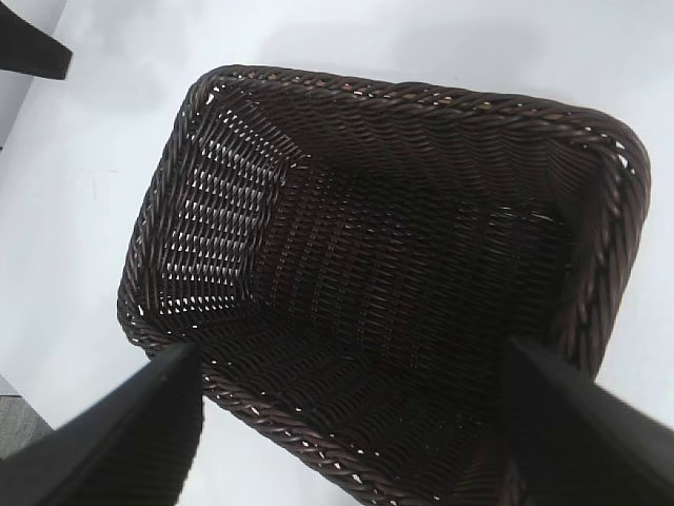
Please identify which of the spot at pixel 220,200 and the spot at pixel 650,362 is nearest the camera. The spot at pixel 650,362
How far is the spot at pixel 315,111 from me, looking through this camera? 33.2 cm
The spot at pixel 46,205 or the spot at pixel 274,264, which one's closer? The spot at pixel 274,264
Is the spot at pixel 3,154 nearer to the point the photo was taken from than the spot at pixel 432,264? No
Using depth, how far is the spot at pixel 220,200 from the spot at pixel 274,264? 6.2 cm
